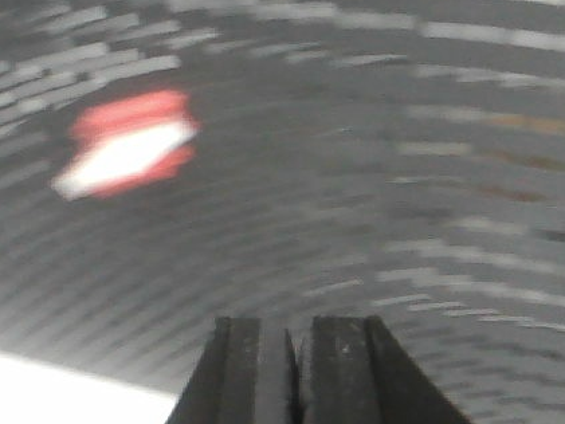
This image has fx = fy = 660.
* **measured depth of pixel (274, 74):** 255 mm.
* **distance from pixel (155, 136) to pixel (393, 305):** 130 mm.
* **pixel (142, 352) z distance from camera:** 348 mm.
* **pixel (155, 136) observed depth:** 280 mm.
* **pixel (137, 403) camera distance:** 369 mm.
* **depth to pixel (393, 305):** 303 mm.
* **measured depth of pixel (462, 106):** 248 mm.
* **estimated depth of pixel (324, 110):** 259 mm.
